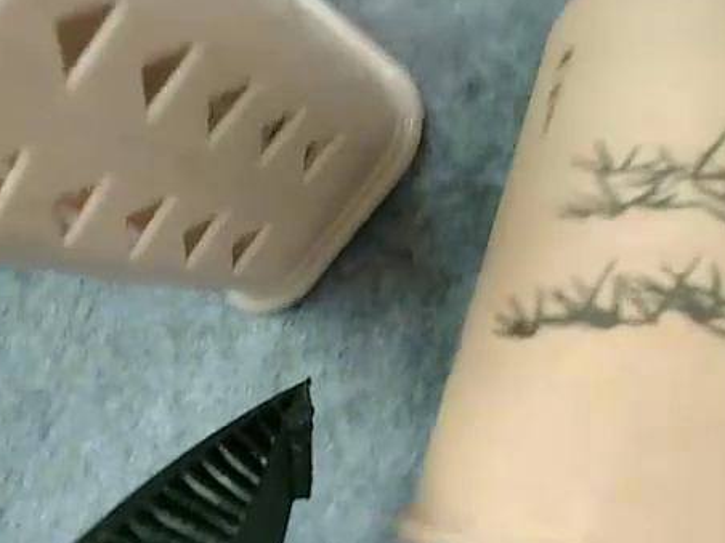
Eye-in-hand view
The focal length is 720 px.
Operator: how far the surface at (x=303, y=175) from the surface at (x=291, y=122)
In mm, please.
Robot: 17 millimeters.
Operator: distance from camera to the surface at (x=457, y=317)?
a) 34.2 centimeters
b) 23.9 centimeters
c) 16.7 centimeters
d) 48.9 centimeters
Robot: c) 16.7 centimeters
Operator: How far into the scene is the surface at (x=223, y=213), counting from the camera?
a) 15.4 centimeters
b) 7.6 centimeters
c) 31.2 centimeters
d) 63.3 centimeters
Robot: a) 15.4 centimeters
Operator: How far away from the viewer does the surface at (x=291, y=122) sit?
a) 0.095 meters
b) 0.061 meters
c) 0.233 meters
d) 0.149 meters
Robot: d) 0.149 meters
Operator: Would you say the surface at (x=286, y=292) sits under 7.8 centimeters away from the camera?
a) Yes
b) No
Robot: b) No
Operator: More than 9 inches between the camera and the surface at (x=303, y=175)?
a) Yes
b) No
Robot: b) No
